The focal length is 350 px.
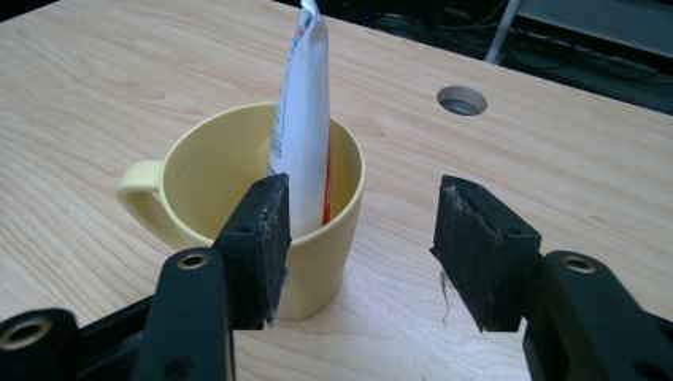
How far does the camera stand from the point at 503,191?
10.69 inches

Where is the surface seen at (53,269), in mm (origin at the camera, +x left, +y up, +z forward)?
(186, -52, 225)

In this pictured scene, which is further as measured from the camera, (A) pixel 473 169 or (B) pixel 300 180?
(A) pixel 473 169

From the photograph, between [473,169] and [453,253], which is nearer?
[453,253]

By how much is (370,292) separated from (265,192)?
0.482ft

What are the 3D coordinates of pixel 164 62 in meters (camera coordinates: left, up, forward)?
(0.189, 0.141, 0.379)

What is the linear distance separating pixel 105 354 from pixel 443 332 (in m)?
0.18

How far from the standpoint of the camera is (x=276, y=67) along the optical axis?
0.38m

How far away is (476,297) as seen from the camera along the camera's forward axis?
82mm

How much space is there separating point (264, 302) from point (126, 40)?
1.484 feet

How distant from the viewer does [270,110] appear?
18.0 centimetres

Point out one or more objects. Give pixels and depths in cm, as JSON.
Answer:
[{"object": "white tube", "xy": [307, 119], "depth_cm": 12.8}, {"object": "yellow mug", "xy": [216, 173], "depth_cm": 18.1}]

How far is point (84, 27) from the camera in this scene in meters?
0.42

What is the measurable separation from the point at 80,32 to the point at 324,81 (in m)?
0.45

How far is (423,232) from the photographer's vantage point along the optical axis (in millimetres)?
246

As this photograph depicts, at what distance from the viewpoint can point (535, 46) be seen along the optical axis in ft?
5.65

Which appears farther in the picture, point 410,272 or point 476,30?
point 476,30

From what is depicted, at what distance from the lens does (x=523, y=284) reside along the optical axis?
0.07m
